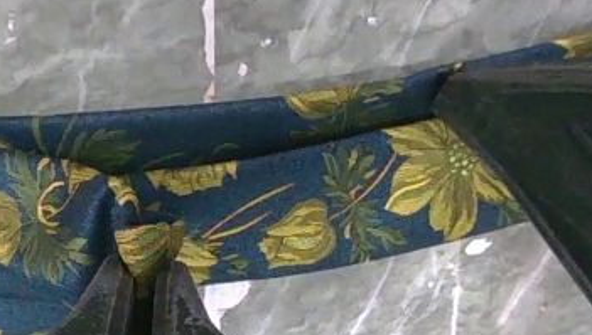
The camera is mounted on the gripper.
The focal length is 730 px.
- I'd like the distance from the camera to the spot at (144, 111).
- The range from the camera to the spot at (144, 111) is 18.1cm.
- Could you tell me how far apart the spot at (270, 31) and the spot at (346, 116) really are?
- The distance separating the spot at (270, 31) and the spot at (346, 116) is roughly 3.0cm.
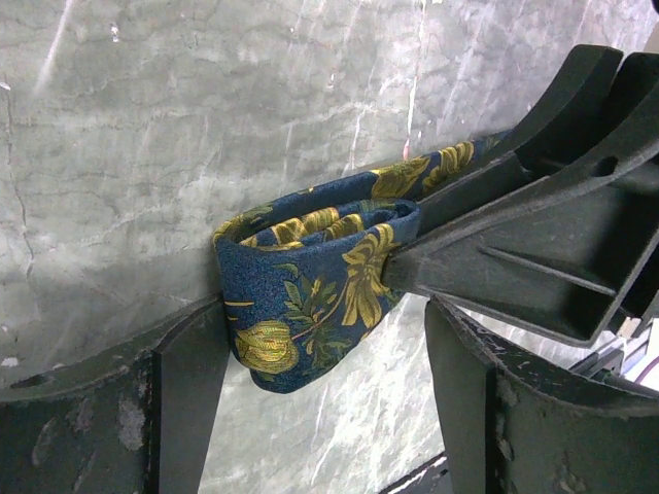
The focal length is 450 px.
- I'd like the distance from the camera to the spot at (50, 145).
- The range from the camera to the spot at (50, 145) is 11.3cm.
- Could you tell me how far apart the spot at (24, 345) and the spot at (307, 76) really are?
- The distance separating the spot at (24, 345) and the spot at (307, 76) is roughly 12.0cm.
